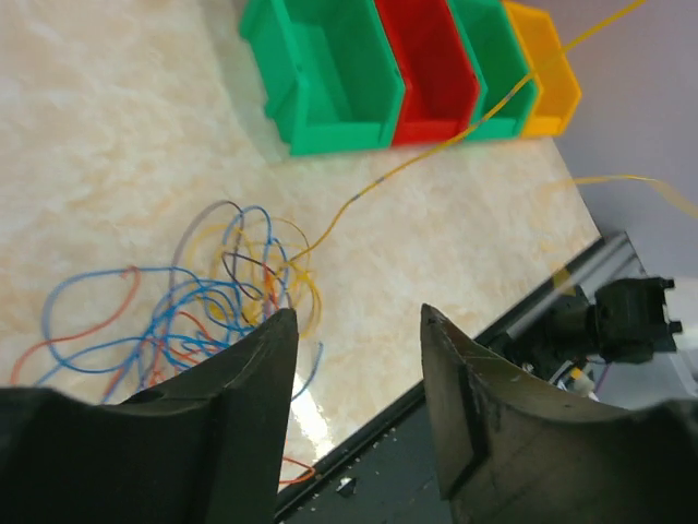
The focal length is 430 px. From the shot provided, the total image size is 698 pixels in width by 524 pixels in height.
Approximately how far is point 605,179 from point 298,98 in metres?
0.612

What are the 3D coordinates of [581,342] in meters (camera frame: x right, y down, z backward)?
(0.271, 0.095, -0.505)

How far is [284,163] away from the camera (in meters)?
0.421

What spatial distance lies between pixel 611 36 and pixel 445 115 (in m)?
0.360

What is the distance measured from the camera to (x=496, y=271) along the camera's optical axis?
0.545 m

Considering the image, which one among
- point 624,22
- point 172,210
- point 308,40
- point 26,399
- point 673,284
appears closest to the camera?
point 26,399

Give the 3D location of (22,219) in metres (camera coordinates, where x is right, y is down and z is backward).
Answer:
(-0.234, -0.030, -0.297)

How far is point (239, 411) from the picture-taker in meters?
0.078

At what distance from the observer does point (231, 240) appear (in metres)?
0.373

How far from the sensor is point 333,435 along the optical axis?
0.376 metres

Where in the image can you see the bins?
(327, 120)

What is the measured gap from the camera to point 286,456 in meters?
0.349

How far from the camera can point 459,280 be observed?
50.6 cm

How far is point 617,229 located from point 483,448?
82.2 cm

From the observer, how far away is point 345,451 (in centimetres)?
37.8

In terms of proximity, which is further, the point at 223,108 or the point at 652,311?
the point at 652,311

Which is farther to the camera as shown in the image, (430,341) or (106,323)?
(106,323)

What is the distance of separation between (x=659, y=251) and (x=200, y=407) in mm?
853
